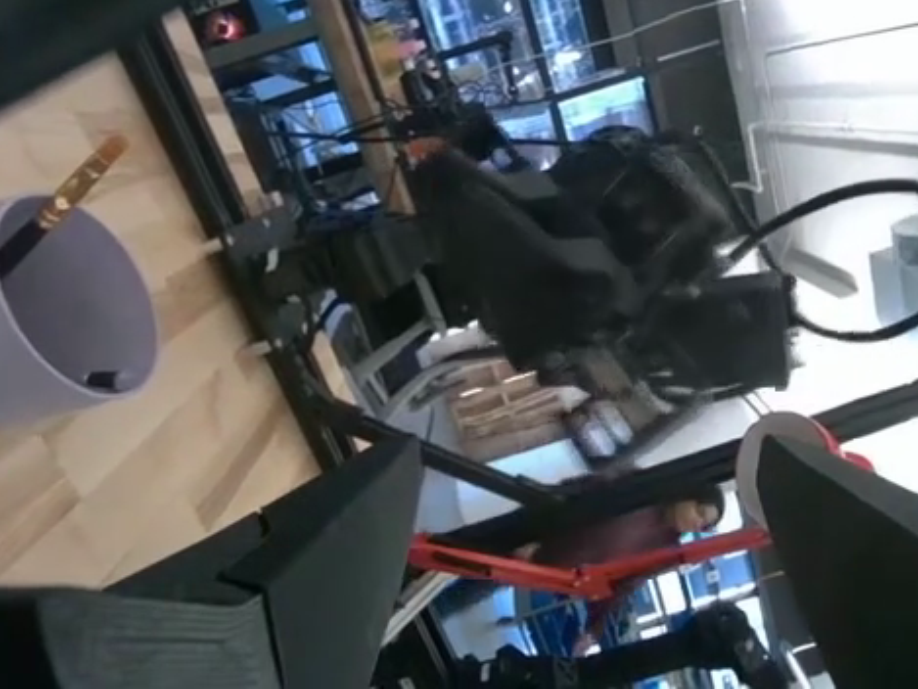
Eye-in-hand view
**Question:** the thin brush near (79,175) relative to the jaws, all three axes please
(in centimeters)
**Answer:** 17.6 to the left, 3.5 up, 13.3 forward

